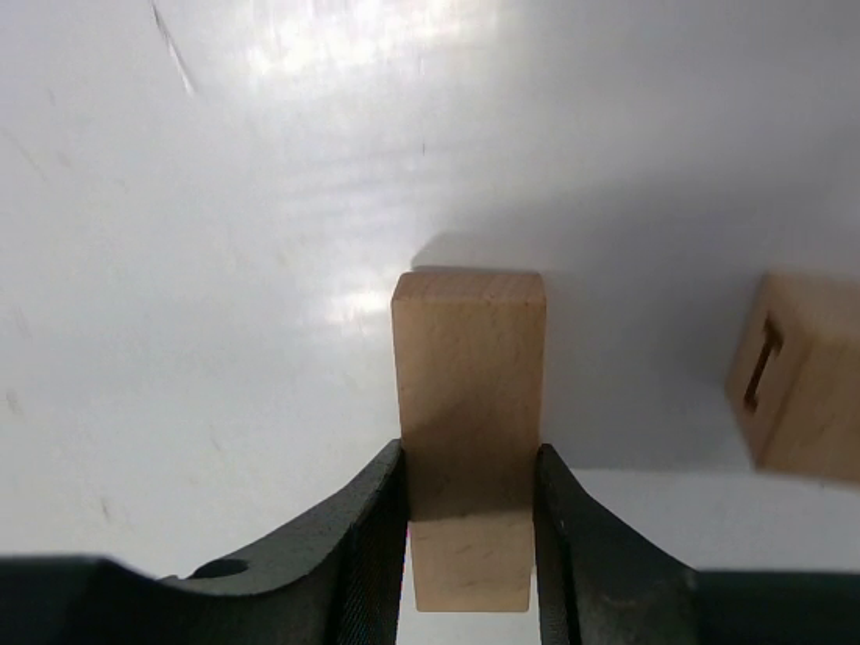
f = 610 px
To push the light tan block at (465, 328) away from the tan cube at (854, 381), which side of the light tan block at (465, 328) does my hand go on, right or left, from the camera's view? Answer: right
Suppose the light tan block at (465, 328) was accidentally set down in the tan cube at (854, 381)'s spot. To return it, should it go right or left in this view? Answer: left
